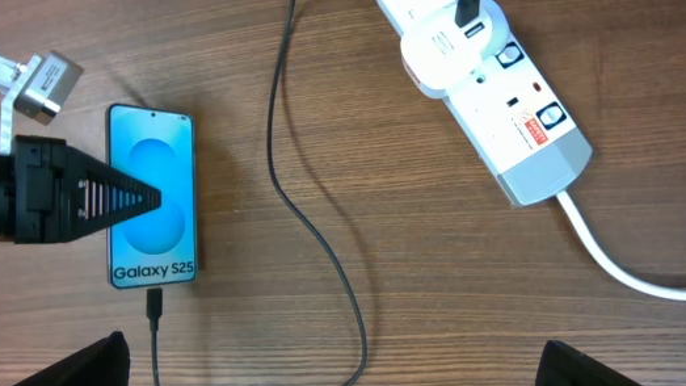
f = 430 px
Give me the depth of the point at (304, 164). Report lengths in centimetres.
36.1
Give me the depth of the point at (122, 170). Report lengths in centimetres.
33.4
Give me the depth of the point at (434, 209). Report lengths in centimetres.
34.2
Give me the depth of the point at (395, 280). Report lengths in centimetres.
34.5
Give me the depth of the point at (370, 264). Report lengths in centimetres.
34.8
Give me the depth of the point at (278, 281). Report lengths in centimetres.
36.0
